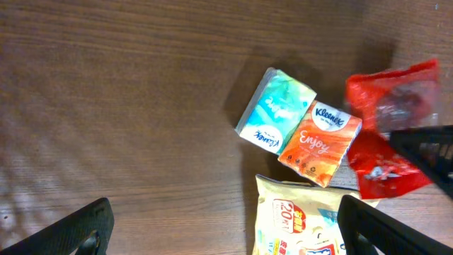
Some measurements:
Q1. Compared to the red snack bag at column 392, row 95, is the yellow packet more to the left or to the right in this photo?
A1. left

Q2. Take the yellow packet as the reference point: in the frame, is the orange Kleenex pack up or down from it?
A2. up

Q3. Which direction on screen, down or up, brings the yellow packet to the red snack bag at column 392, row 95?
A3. up

